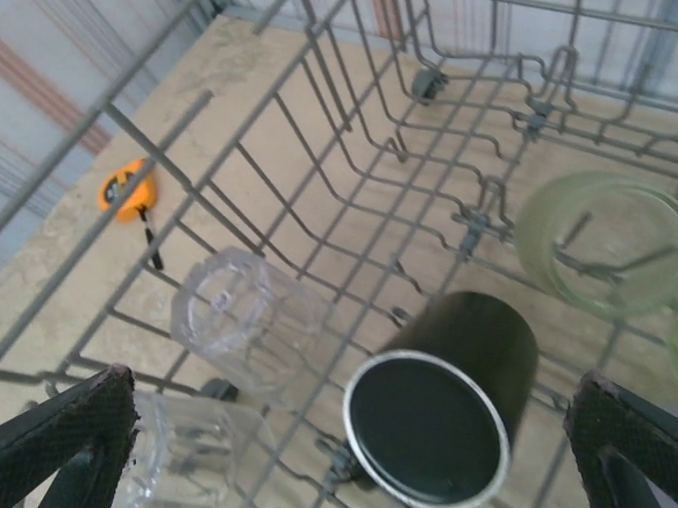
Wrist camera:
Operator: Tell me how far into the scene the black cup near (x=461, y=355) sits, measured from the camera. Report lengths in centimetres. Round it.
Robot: 21 centimetres
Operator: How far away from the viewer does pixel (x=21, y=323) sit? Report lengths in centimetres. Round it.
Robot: 20 centimetres
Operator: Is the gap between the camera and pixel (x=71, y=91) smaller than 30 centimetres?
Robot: no
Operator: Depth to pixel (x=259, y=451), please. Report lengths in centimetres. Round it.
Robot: 30 centimetres
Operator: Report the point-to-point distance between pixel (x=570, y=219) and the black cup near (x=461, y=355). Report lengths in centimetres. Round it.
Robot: 8 centimetres
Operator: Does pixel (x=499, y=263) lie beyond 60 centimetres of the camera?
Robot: no
